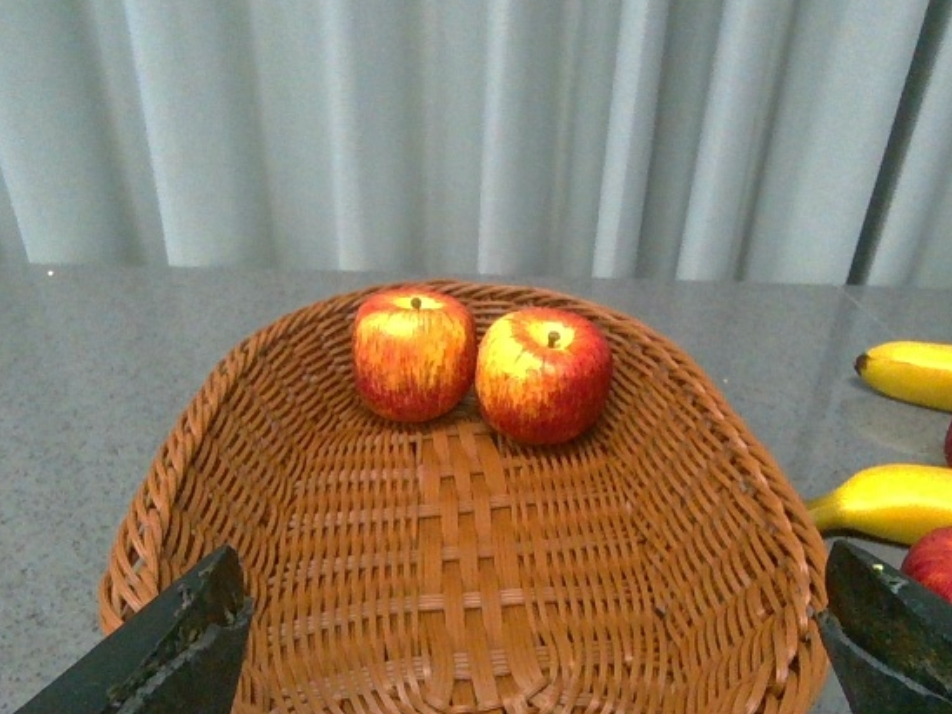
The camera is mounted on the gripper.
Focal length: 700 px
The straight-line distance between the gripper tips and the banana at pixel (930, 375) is 0.44 metres.
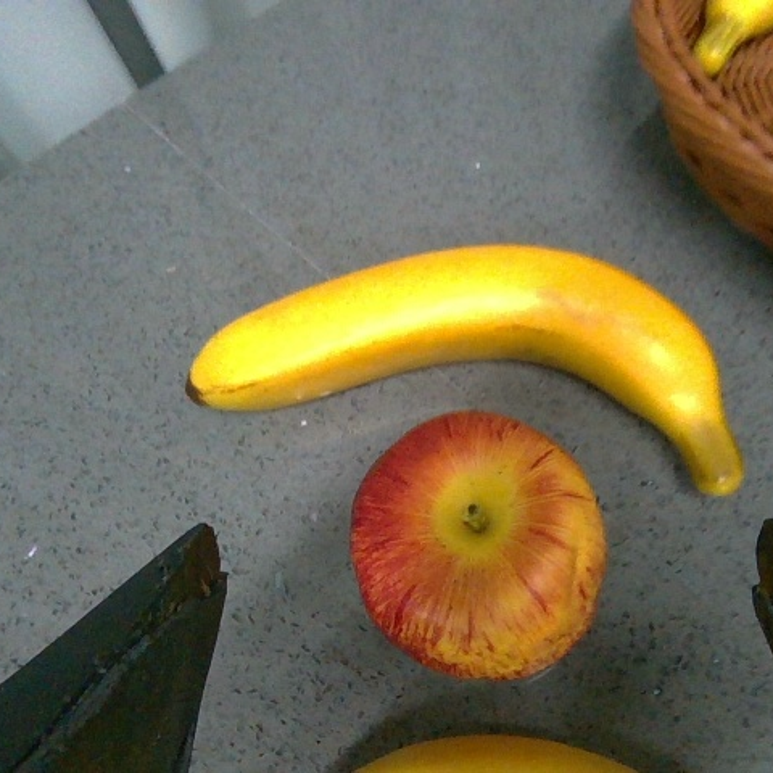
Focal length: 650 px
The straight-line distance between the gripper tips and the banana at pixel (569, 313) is 0.13 metres.
